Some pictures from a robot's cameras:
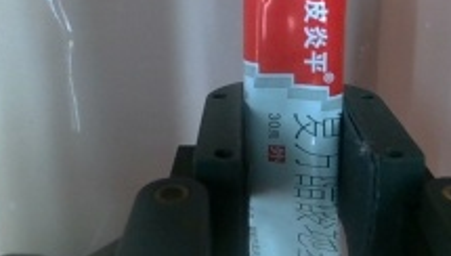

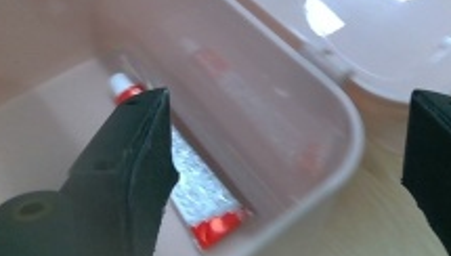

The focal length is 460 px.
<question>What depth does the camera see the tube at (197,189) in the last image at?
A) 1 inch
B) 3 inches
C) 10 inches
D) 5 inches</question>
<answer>C) 10 inches</answer>
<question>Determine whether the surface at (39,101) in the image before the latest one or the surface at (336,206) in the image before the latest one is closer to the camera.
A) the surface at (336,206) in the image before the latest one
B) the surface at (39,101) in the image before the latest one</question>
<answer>A) the surface at (336,206) in the image before the latest one</answer>
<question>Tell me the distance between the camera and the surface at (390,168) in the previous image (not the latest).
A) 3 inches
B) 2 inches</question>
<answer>A) 3 inches</answer>
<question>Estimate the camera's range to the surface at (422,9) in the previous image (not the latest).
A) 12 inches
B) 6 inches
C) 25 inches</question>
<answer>B) 6 inches</answer>
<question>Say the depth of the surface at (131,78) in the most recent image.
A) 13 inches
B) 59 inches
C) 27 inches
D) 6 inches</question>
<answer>A) 13 inches</answer>
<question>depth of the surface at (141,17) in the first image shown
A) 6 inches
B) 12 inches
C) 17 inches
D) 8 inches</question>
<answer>A) 6 inches</answer>
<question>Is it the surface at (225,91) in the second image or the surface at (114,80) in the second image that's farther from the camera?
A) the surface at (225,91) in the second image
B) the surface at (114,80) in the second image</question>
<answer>B) the surface at (114,80) in the second image</answer>
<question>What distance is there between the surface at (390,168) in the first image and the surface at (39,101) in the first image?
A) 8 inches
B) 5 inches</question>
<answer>B) 5 inches</answer>
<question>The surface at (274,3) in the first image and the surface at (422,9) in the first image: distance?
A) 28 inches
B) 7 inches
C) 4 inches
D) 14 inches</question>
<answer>C) 4 inches</answer>
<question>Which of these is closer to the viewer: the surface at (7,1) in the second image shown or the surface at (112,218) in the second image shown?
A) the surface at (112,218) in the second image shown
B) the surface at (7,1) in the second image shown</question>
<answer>A) the surface at (112,218) in the second image shown</answer>
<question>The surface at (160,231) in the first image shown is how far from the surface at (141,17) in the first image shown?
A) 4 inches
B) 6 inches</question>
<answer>A) 4 inches</answer>
